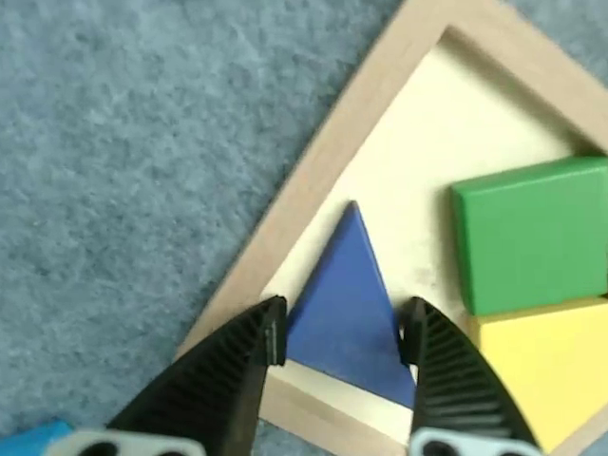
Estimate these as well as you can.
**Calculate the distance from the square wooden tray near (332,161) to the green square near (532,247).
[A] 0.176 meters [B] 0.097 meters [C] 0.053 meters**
C

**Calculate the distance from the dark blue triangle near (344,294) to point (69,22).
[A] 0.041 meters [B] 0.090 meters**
B

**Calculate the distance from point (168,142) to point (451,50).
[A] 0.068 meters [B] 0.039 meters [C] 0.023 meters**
A

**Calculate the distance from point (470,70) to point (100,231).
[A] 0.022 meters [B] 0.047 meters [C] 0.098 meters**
C

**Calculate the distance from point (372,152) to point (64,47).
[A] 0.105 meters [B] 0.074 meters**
B

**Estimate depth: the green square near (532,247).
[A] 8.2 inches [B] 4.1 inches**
B

